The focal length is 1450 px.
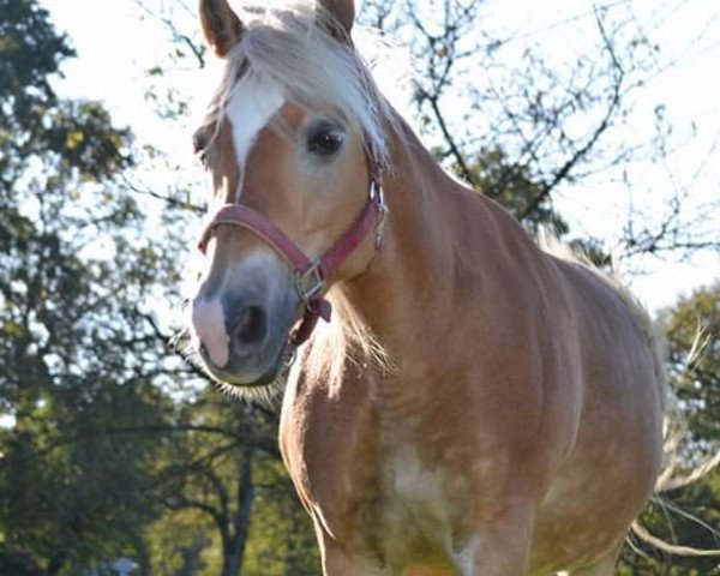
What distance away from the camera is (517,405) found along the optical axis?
15.3ft

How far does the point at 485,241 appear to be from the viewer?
4922 mm

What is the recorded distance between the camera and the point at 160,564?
25281mm

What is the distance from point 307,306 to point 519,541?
3.93ft

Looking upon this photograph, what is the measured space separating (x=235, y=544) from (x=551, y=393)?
1268cm

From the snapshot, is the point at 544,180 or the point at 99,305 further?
the point at 99,305

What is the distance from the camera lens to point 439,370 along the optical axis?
4551 mm

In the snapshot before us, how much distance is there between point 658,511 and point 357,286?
6.82m

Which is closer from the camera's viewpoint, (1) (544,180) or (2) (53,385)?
(1) (544,180)

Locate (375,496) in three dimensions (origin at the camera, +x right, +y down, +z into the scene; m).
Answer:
(0.05, 0.66, 4.63)

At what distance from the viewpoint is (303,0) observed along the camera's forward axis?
4137mm

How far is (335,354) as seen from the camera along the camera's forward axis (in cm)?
475

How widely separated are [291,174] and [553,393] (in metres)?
1.48

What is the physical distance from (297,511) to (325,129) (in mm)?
11936

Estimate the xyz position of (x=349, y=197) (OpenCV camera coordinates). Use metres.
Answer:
(-0.03, -0.25, 4.00)

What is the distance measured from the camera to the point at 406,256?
442 centimetres

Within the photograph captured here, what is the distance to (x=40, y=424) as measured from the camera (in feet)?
57.0

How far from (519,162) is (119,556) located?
9051 millimetres

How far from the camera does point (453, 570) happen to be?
506 centimetres

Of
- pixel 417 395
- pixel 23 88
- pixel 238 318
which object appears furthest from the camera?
pixel 23 88

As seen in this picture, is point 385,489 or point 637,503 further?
point 637,503

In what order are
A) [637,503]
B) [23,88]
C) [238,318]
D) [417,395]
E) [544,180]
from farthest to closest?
[23,88]
[544,180]
[637,503]
[417,395]
[238,318]

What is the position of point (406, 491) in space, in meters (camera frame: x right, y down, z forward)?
(0.14, 0.64, 4.55)
